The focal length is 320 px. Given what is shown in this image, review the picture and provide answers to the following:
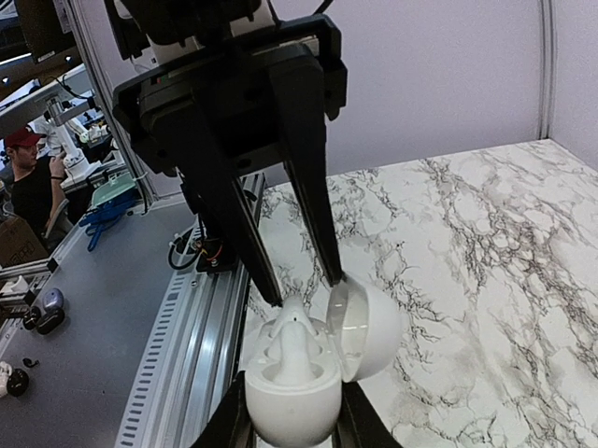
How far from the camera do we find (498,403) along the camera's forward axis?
225mm

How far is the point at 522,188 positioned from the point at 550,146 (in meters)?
0.235

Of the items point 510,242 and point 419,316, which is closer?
point 419,316

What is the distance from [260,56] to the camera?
10.9 cm

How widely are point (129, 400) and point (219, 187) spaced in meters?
0.358

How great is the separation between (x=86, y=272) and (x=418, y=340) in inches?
24.58

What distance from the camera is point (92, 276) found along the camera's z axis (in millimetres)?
557

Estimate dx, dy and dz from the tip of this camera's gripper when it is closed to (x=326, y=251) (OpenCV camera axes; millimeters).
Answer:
(11, -41, 19)

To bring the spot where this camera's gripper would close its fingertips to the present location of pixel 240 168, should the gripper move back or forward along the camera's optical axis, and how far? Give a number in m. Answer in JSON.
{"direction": "forward", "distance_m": 0.065}

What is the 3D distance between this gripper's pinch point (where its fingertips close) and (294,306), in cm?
2.6

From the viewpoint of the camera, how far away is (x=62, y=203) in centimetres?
126.9

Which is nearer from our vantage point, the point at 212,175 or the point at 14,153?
the point at 212,175

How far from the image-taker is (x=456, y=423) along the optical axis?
0.742ft

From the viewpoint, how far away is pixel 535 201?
43.5cm

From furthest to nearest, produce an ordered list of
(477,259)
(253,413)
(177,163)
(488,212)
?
1. (488,212)
2. (477,259)
3. (177,163)
4. (253,413)

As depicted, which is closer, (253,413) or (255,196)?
(253,413)

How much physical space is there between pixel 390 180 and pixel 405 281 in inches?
10.20

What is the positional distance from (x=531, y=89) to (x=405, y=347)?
70.1 centimetres

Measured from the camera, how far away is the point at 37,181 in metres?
1.301

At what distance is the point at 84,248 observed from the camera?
0.662 m

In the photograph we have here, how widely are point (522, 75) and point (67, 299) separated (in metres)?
1.101

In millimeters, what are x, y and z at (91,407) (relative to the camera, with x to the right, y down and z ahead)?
(-259, 240, 315)

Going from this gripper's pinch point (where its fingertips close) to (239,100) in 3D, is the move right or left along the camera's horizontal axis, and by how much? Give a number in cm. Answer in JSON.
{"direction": "left", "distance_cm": 2.1}

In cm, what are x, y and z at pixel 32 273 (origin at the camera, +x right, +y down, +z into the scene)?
(-64.7, 12.7, 62.1)

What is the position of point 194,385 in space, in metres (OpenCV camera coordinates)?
(-0.110, 0.187, 0.328)

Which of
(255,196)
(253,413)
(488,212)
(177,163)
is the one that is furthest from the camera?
(255,196)

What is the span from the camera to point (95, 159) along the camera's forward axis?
1.222m
